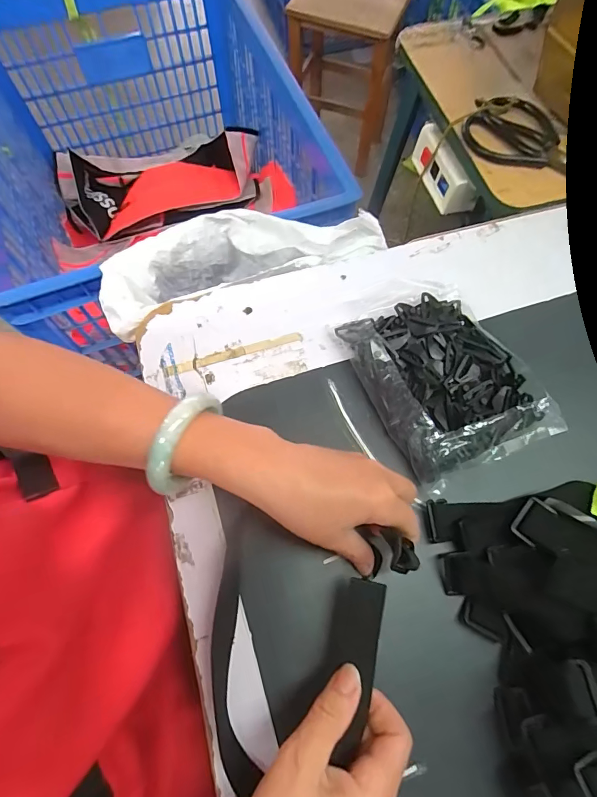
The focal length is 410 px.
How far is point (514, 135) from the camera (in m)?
0.477
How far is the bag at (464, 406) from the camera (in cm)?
36.4
